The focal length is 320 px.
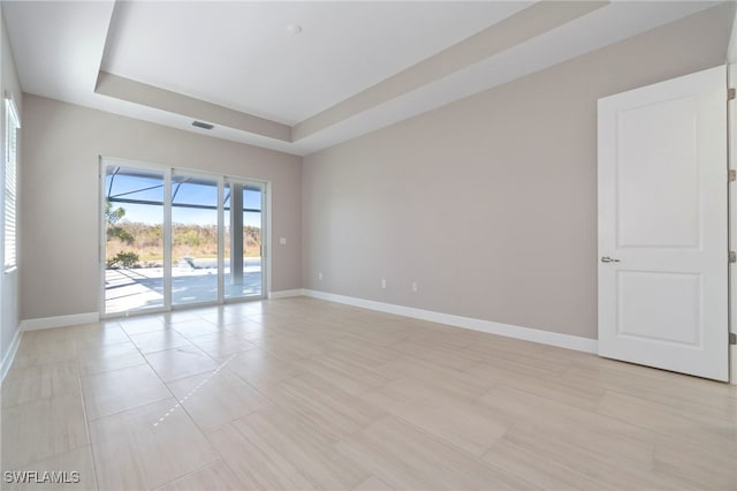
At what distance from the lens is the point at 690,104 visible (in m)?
2.65

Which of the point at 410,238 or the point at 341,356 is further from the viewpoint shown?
the point at 410,238

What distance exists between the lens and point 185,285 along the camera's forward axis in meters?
5.58

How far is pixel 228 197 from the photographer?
6027mm

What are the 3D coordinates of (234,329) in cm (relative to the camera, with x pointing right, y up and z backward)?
(-173, -108, -418)

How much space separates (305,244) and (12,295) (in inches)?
169

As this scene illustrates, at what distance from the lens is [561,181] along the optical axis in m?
3.42

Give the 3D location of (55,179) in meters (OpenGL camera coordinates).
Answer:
(-4.12, 0.87, -4.27)

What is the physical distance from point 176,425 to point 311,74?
3.98 m

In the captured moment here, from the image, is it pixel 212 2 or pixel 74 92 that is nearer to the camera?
pixel 212 2

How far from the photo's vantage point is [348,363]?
3.00 metres

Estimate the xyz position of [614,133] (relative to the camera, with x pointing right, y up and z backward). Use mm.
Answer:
(2263, 1034, -2984)

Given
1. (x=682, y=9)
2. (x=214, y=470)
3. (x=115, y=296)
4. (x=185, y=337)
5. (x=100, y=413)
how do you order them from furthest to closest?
(x=115, y=296) → (x=185, y=337) → (x=682, y=9) → (x=100, y=413) → (x=214, y=470)

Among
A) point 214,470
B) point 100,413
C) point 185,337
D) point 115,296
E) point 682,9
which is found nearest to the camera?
point 214,470

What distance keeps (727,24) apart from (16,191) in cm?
712

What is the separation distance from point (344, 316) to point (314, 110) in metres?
3.34

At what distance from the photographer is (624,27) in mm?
2838

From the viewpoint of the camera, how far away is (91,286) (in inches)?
178

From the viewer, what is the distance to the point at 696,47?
272 cm

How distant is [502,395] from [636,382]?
116 cm

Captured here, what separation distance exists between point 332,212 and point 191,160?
2.54 meters

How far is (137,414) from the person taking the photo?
2090mm

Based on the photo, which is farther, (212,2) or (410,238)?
(410,238)
